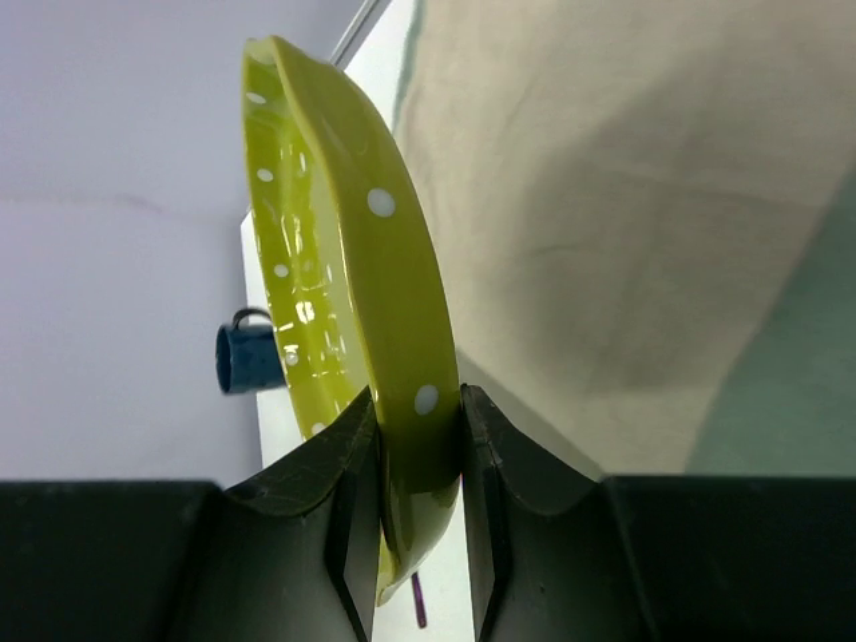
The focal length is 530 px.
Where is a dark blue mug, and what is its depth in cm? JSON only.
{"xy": [248, 357], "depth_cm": 62.8}
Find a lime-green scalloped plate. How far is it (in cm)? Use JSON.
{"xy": [345, 253], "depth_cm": 11.5}
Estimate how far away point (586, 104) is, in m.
0.27
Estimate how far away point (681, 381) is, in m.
0.23
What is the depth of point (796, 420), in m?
0.19
